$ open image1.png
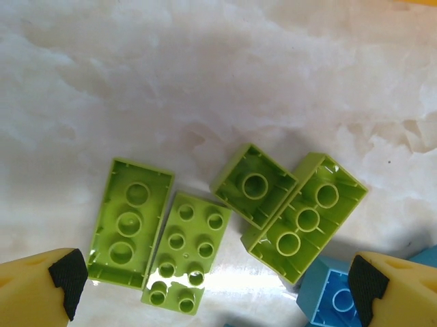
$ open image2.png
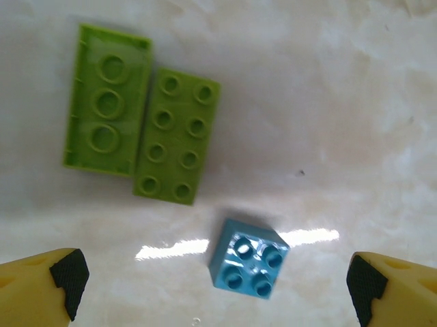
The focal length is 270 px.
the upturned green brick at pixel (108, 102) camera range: 12.4 centimeters
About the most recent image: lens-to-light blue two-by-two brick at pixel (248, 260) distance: 13.3 centimeters
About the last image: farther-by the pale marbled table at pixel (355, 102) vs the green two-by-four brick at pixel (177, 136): 2.3 centimeters
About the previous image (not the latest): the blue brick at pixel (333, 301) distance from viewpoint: 14.2 centimeters
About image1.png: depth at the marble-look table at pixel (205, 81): 14.8 centimeters
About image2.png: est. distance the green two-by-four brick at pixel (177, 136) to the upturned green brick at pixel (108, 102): 3.5 centimeters
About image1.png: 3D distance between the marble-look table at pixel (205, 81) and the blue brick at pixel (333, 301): 13.7 centimeters
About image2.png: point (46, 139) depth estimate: 13.1 centimeters
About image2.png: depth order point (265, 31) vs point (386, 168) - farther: point (386, 168)
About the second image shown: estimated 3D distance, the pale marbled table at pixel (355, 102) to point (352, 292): 10.7 centimeters
